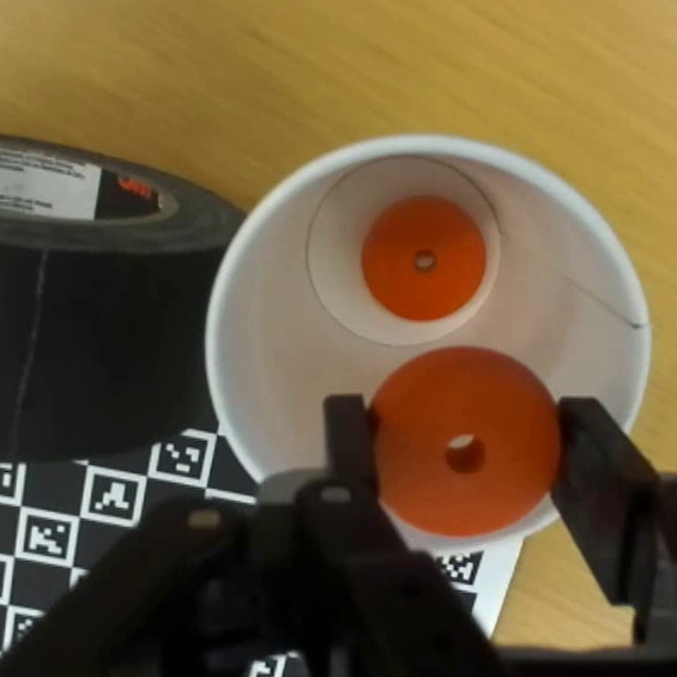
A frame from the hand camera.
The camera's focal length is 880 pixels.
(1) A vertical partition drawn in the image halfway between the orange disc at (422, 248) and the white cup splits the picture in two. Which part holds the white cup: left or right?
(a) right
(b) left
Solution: (b) left
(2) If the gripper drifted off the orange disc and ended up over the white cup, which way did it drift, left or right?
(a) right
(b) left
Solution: (b) left
